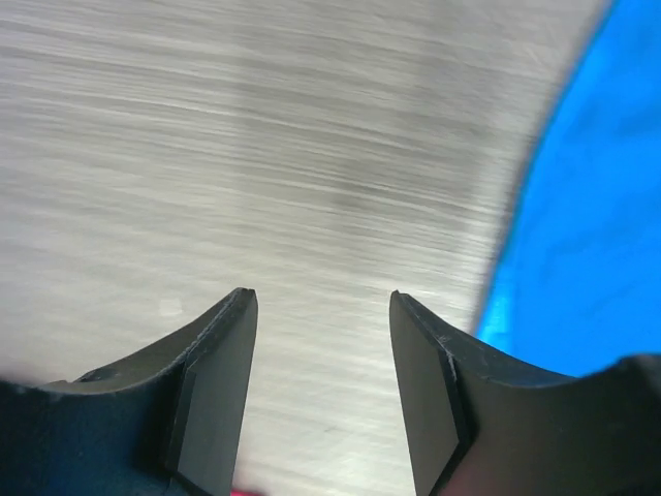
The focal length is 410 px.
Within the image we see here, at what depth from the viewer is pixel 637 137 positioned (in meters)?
0.170

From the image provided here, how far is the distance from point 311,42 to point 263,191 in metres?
0.072

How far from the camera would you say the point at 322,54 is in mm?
180

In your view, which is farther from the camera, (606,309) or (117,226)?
(117,226)

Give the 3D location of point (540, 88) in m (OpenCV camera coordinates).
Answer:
(0.089, -0.069, 0.170)

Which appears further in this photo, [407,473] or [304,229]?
[407,473]

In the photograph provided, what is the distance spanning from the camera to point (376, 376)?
0.757ft

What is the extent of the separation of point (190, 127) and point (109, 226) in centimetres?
7.7

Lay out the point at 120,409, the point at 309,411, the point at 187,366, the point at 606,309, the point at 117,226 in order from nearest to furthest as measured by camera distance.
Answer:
the point at 120,409 < the point at 187,366 < the point at 606,309 < the point at 117,226 < the point at 309,411

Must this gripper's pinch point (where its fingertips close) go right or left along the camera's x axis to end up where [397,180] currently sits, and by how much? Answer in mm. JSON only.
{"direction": "right", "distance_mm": 34}

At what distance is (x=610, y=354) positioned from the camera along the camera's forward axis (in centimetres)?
20.4

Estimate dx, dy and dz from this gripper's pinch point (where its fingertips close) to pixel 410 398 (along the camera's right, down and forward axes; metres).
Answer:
(0.026, 0.024, -0.035)

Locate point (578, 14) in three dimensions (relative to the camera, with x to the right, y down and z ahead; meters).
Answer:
(0.098, -0.094, 0.160)

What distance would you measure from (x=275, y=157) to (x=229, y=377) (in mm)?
120

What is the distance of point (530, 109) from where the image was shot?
0.569 ft

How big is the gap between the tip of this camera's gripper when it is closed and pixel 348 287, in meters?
0.067

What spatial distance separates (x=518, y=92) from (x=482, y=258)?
0.077 meters

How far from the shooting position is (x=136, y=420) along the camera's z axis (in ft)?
0.187

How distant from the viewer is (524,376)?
6.8 cm

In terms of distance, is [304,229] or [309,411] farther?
[309,411]

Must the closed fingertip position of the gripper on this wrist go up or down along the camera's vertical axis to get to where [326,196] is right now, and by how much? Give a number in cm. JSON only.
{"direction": "up", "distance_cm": 4.5}

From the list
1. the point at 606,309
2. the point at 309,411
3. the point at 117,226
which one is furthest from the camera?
the point at 309,411

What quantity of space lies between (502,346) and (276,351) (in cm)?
12.4

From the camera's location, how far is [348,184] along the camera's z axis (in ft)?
0.647

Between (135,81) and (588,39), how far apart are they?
0.664 ft

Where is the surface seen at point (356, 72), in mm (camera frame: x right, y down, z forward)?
(11, -79, 180)

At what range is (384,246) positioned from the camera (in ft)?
0.670
